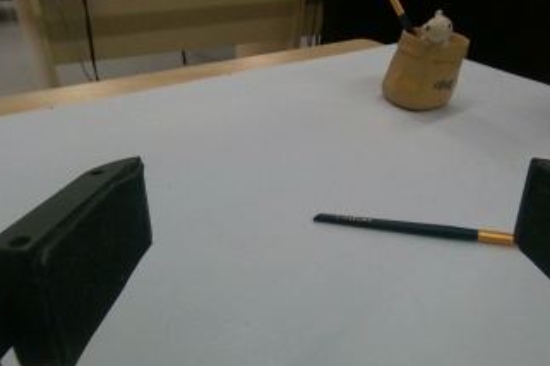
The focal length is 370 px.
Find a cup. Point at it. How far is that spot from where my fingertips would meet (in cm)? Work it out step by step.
Where the fingertips would meet: at (325, 172), depth ≈ 11.2 cm
Cup: at (422, 72), depth ≈ 40.0 cm
Ahead = object depth − fingertip depth = 40.0 − 11.2 = 28.8 cm
Right of the fingertips ≈ 13.0 cm
Down from the fingertips ≈ -10.3 cm
Straight-line distance = √(ahead² + right² + down²) = √(28.8² + 13.0² + (-10.3)²) = 33.2 cm
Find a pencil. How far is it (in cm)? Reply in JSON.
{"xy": [436, 230], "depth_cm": 24.7}
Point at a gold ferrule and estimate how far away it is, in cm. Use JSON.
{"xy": [496, 238], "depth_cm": 24.5}
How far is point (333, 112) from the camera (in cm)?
40.4
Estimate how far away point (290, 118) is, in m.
0.38
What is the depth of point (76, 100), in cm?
41.4
